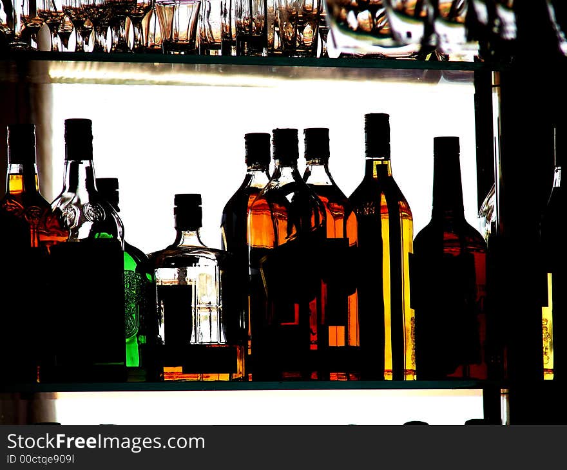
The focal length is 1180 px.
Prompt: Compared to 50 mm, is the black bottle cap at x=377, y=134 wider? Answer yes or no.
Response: No

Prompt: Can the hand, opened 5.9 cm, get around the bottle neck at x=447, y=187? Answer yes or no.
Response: Yes

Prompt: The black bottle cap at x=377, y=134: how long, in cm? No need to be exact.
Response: Roughly 5 cm

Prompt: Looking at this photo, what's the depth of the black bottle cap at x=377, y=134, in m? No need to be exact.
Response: Roughly 1.35 m

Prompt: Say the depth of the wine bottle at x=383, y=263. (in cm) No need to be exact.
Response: Roughly 133 cm

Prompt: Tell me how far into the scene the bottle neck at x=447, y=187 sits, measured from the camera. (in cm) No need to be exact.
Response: Roughly 141 cm

